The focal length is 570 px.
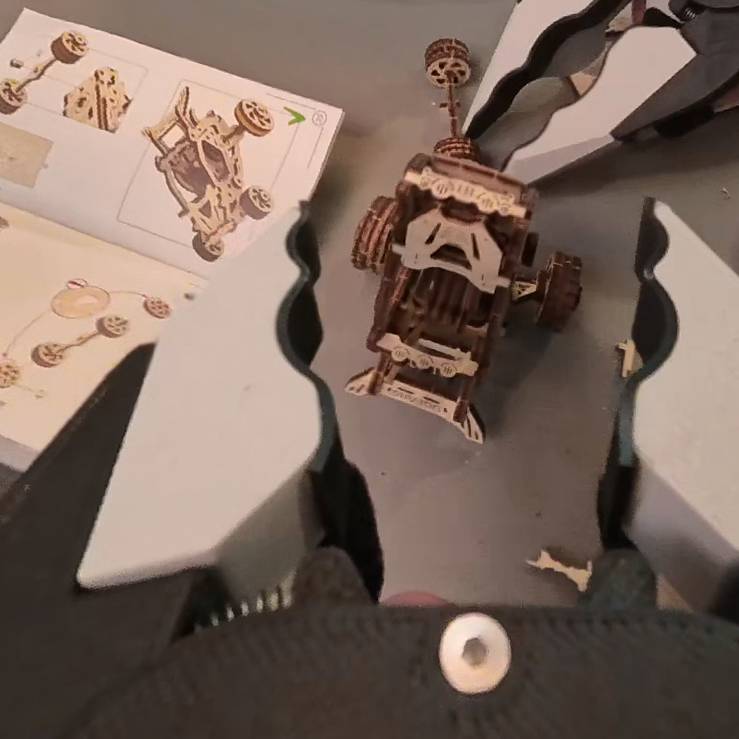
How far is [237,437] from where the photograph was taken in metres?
0.081

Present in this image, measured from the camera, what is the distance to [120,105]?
0.253 metres

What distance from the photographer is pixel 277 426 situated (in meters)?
0.081

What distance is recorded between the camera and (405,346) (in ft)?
0.570

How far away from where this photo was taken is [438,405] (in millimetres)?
192

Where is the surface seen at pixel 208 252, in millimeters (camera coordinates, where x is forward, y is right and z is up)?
(247, -63, 52)

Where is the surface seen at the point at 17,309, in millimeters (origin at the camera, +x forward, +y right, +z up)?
(229, -120, 26)

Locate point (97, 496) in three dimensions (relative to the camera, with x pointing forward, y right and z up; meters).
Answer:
(0.078, -0.030, -0.013)

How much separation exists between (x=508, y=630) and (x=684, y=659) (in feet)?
0.050

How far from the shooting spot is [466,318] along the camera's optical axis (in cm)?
17.2

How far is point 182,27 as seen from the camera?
0.281 meters

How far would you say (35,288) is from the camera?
23.7cm

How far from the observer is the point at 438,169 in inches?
5.76
